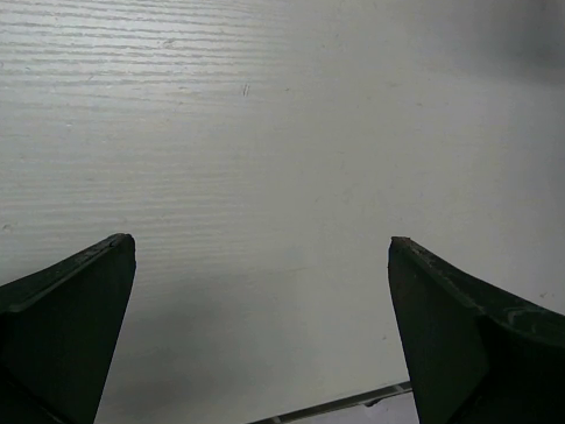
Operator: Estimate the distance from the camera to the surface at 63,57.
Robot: roughly 22.0 cm
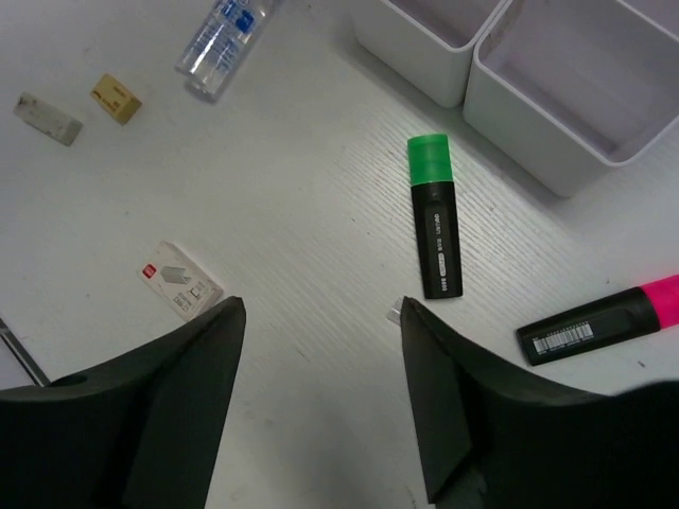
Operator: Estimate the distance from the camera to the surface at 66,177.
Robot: roughly 33.0 cm
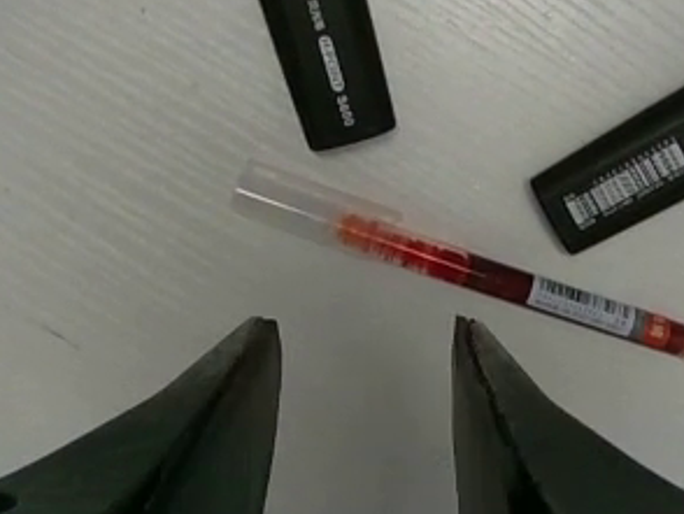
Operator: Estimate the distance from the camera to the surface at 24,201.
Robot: roughly 25.6 cm
